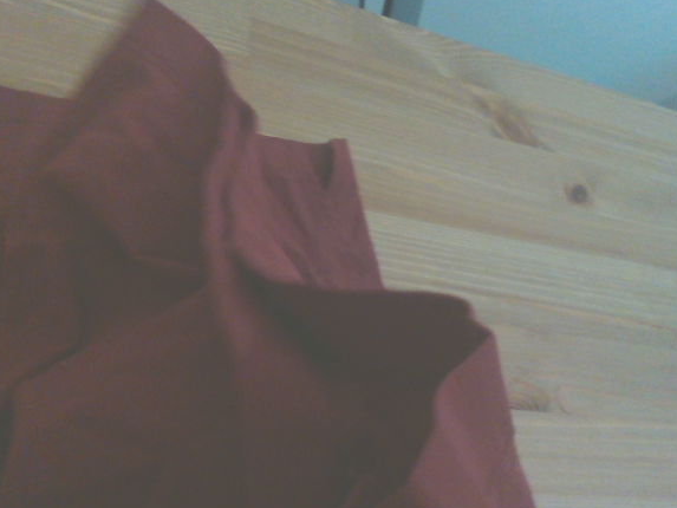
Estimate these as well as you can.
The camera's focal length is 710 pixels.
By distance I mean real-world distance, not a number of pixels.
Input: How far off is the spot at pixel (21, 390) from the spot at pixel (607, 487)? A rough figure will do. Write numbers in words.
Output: ten inches
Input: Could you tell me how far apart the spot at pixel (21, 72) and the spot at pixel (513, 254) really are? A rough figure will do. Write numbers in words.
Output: eleven inches
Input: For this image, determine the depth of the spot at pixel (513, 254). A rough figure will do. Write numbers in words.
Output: sixteen inches
